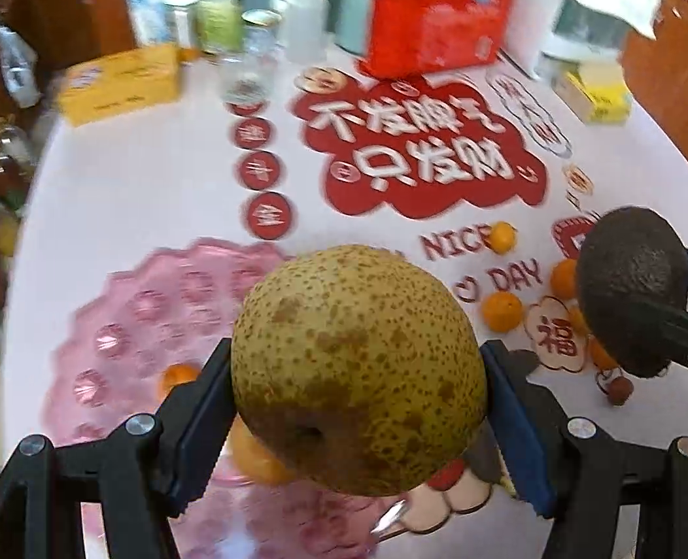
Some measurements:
the depth at the speckled yellow-brown pear @ (x=358, y=361)? Reply in plain English. -> The z-distance from the camera to the speckled yellow-brown pear @ (x=358, y=361) is 8.2 cm.
What's the camera's distance to the pink scalloped tray @ (x=129, y=317)? Reply in plain English. -> The camera is separated from the pink scalloped tray @ (x=129, y=317) by 29.4 cm.
Does the camera see point (x=44, y=55) from a shorter distance than point (x=516, y=218)? Write 1 for yes and 0 for no. -> 0
What's the distance to point (x=284, y=442) from the camera position? Reply in plain English. -> Seen from the camera, point (x=284, y=442) lies at a depth of 9.2 cm.
